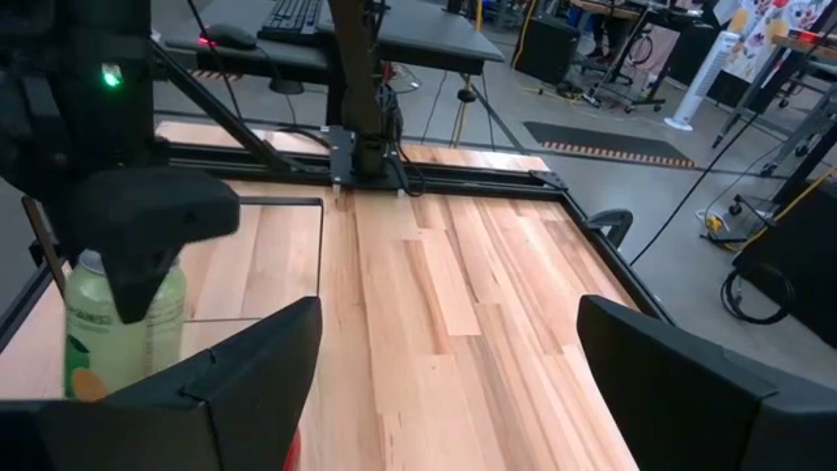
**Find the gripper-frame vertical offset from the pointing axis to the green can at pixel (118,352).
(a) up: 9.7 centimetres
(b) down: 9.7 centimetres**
(b)

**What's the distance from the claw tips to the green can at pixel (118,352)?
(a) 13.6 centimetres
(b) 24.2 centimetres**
(b)

